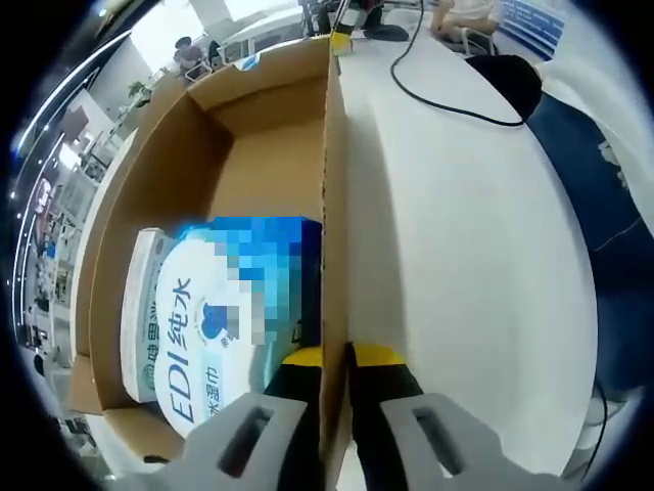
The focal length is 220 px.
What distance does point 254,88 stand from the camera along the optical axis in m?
0.148

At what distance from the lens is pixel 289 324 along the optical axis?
84mm

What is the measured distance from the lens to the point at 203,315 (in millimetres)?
76

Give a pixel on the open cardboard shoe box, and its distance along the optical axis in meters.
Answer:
(255, 153), 0.191 meters

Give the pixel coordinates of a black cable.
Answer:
[438,105]

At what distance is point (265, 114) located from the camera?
0.590 ft

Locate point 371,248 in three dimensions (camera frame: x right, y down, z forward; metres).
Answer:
(0.021, 0.000, 0.141)

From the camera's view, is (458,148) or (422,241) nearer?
(422,241)

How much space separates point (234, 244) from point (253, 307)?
3.4cm

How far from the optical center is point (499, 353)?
101 millimetres

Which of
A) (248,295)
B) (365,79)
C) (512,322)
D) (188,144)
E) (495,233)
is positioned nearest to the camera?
(248,295)

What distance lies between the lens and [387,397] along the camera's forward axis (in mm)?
61

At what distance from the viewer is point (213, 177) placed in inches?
7.38

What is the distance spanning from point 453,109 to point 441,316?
0.212 m

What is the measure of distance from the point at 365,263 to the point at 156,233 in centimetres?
13.7

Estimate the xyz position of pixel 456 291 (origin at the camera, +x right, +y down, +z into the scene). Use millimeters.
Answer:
(75, 27, 122)

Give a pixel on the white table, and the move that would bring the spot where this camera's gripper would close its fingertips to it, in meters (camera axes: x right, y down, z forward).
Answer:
(460, 235), offset (0.087, -0.059, 0.009)

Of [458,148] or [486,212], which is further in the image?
[458,148]

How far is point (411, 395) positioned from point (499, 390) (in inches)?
3.89

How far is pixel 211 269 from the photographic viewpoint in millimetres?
84
